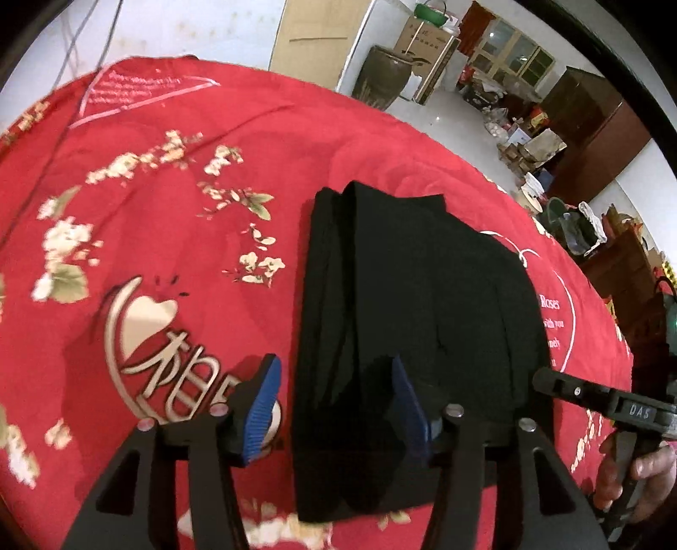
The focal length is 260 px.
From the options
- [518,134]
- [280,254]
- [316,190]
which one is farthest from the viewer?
[518,134]

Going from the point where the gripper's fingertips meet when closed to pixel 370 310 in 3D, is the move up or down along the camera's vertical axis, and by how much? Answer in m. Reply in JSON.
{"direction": "up", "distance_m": 0.025}

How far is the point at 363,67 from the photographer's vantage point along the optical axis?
51.19 inches

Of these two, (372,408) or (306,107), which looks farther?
(306,107)

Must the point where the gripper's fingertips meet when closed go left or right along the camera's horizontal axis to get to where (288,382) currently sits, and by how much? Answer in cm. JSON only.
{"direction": "left", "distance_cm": 2.4}

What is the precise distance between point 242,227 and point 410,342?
12.3cm

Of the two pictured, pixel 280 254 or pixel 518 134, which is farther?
pixel 518 134

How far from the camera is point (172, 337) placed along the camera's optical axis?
0.386 ft

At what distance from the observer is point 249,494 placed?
0.315 ft

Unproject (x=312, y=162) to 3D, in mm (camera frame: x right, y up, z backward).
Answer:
(-18, 107, -200)

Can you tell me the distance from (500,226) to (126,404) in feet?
1.222

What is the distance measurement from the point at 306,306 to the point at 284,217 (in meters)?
0.067

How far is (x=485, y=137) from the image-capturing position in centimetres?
229.2

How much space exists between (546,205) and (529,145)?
1174 millimetres

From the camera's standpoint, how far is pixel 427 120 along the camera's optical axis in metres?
1.847

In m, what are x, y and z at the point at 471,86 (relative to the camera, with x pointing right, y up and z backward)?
(2.337, 3.480, -2.923)

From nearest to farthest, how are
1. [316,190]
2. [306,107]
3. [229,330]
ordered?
[229,330]
[316,190]
[306,107]

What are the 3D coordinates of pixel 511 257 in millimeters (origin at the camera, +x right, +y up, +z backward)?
(164, 30, -200)

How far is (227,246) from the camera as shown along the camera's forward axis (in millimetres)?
149

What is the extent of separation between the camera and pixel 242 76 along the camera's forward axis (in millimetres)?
290

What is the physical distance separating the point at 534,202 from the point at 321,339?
2212mm

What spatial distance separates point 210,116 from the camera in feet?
0.637

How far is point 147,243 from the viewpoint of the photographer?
5.19 inches

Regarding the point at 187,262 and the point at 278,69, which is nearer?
the point at 187,262

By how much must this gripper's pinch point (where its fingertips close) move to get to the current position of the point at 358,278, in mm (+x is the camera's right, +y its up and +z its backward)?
(13, 41, -7)

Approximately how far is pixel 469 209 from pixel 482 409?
0.206 m

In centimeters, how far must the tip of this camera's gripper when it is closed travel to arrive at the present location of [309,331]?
1.9
